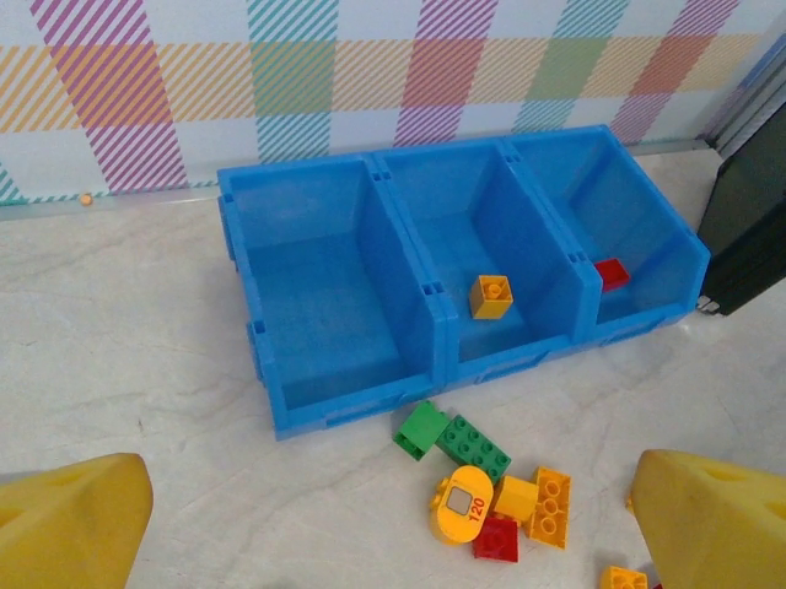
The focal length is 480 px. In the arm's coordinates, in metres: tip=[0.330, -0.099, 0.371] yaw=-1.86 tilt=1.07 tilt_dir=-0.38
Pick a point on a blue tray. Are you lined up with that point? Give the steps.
Blue tray: pixel (369, 166)
Going straight down, the gripper lands: below the picture
Error right in the picture ~ 0.021 m
Error up in the picture ~ 0.356 m
Picture right, in the arm's axes = (cos(yaw), sin(yaw)) = (cos(-1.86), sin(-1.86)) = (-0.285, -0.958)
Picture up, in the arm's axes = (-sin(yaw), cos(yaw)) = (0.958, -0.285)
Move = error right * picture right + error up * picture up = 0.021 * (-0.285, -0.958) + 0.356 * (0.958, -0.285) = (0.335, -0.122) m
New position = tip + move = (0.330, -0.099) + (0.335, -0.122) = (0.665, -0.221) m
Distance to move = sqrt(0.335**2 + (-0.122)**2) = 0.357 m
Lined up (within 0.02 m)? 0.357 >= 0.02, so no
